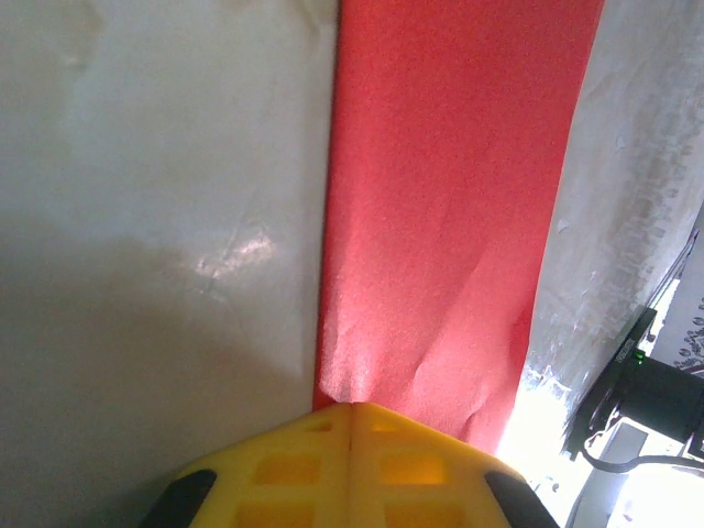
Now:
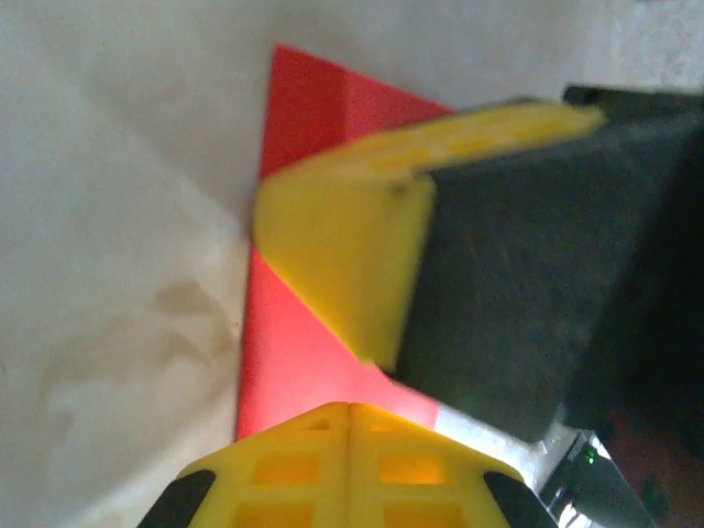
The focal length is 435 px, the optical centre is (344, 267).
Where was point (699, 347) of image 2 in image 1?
out of view
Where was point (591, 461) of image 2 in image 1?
[639, 362]
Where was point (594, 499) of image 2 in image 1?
[641, 400]
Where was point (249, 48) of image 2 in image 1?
out of view
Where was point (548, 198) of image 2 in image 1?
out of view
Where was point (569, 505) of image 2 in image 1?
[615, 408]
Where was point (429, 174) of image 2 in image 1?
out of view
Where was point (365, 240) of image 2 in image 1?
out of view
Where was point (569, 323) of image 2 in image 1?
out of view
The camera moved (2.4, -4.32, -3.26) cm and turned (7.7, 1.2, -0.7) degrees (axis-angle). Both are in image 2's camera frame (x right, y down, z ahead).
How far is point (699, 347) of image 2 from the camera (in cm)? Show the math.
Same point in image 1: out of view, so can't triangulate
Depth: about 7.0 cm
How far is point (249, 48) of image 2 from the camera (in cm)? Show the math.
Same point in image 1: out of view, so can't triangulate
Depth: about 8.0 cm
